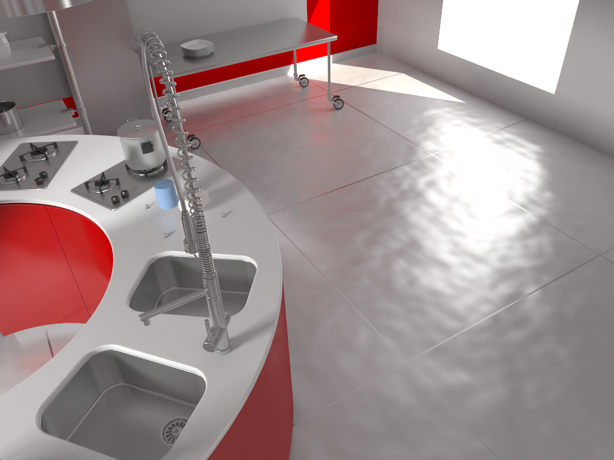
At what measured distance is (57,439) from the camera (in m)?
1.39

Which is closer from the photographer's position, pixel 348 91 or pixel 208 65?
pixel 208 65

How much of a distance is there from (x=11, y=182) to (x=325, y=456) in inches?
72.8

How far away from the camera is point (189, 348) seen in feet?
5.31

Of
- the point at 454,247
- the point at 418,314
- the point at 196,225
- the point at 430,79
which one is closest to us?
the point at 196,225

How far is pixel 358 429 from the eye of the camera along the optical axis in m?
2.35

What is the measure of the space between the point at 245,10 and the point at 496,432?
4.07 m

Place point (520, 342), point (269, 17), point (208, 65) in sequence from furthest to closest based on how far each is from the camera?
1. point (269, 17)
2. point (208, 65)
3. point (520, 342)

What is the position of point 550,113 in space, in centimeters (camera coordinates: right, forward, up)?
(205, 448, 98)

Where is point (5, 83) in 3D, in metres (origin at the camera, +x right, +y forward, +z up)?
(-2.34, 4.13, 1.14)

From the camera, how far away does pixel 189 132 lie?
4.72 meters

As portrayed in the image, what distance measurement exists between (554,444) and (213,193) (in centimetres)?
181

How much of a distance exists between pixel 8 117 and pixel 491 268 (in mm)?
3482

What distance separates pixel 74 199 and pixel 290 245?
144 cm

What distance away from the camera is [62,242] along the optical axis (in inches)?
96.1

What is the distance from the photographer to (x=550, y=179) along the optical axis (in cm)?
391

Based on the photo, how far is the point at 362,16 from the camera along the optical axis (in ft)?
19.3

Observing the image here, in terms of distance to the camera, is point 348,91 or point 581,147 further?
point 348,91

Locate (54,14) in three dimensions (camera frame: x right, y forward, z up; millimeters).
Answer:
(-1790, 3766, 1527)

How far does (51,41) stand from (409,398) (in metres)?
3.74

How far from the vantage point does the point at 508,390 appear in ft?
8.15

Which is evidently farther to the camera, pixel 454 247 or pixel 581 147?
pixel 581 147

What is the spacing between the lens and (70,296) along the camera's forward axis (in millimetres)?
2670
